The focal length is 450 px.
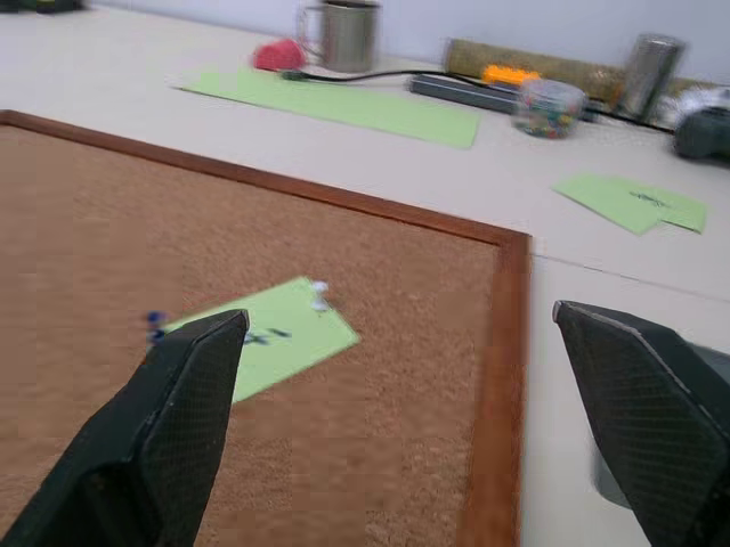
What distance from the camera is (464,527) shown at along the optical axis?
5.32 inches

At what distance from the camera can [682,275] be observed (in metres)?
0.272

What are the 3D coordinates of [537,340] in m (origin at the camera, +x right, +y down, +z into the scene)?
(0.084, 0.031, 0.212)

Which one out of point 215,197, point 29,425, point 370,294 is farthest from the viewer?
point 215,197

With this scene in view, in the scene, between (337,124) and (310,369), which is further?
(337,124)

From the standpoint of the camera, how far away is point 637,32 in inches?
21.22

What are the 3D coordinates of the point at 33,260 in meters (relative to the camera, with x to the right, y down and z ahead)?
(-0.156, -0.007, 0.212)

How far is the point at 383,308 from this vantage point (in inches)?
8.21

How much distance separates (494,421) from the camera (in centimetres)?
16.5

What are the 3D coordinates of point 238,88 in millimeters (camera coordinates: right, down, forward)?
(-123, -190, 455)

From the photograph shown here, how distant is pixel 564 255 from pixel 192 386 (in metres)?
0.255

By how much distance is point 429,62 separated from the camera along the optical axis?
0.610 meters

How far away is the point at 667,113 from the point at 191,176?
1.672 ft

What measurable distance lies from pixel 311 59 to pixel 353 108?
0.538 ft

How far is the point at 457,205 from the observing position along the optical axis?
30.9cm

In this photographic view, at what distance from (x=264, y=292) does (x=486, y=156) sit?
256 millimetres

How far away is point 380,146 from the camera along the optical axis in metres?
0.374

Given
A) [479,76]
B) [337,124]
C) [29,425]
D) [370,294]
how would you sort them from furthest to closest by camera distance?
1. [479,76]
2. [337,124]
3. [370,294]
4. [29,425]

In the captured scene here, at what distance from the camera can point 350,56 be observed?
1.720 ft

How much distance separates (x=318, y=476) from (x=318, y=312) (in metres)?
0.075

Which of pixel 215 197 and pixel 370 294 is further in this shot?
pixel 215 197

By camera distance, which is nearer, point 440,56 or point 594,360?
point 594,360

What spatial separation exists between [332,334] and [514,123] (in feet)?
1.176
